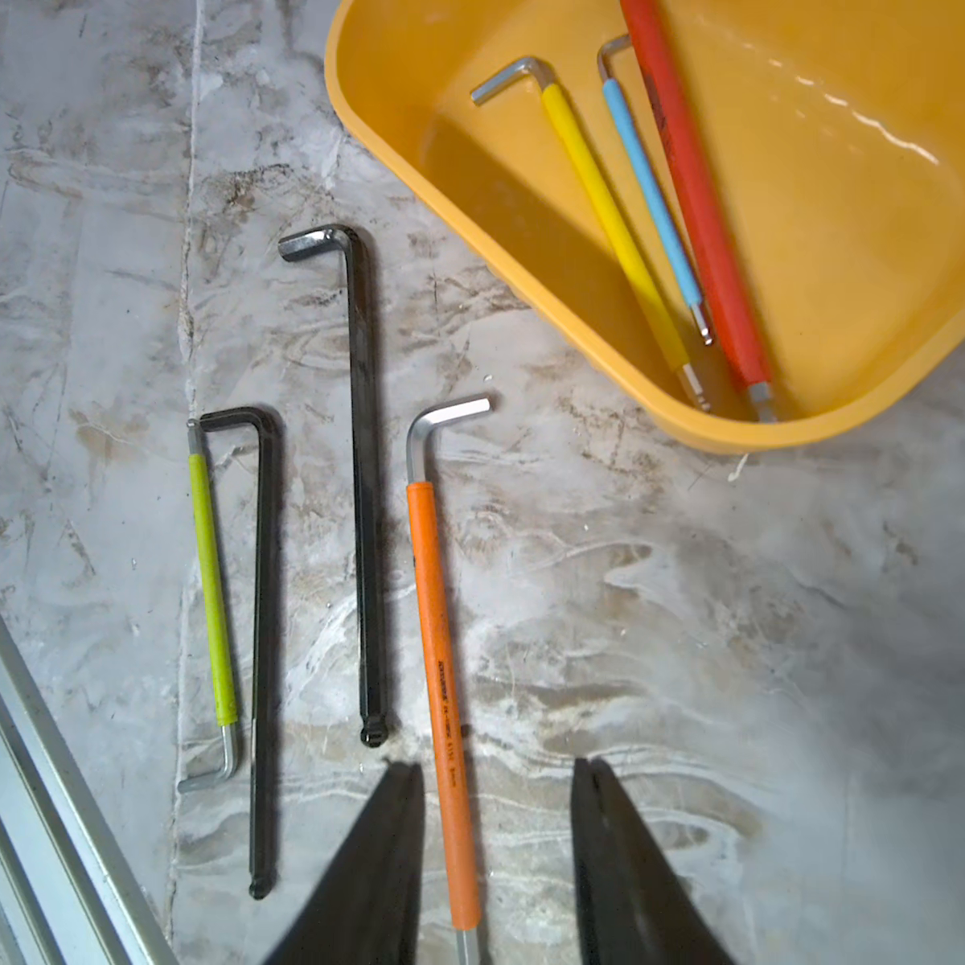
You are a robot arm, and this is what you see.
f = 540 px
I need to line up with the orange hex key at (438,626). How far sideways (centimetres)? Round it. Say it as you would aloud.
Three centimetres to the left.

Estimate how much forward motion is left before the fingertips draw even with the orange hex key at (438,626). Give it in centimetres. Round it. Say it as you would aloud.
Eleven centimetres.

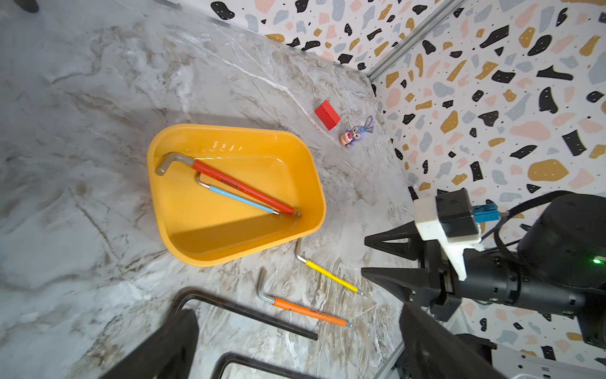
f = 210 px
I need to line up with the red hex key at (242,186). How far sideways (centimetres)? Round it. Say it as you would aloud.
Nine centimetres to the left.

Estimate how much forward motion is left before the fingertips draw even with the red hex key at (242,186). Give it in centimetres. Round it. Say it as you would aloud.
Twenty-four centimetres.

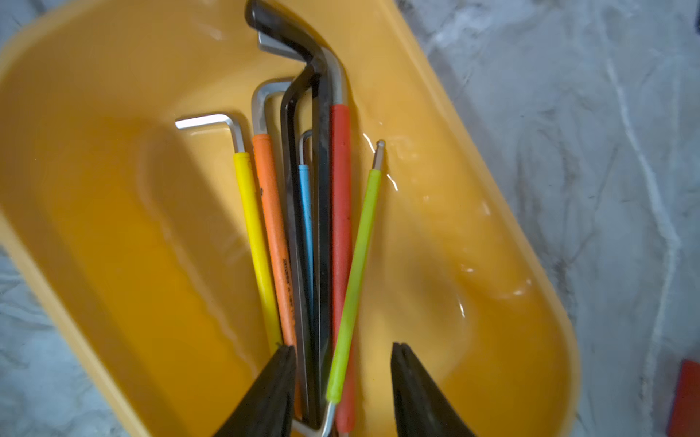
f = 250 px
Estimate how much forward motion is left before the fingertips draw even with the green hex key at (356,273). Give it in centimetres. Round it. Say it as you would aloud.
Five centimetres.

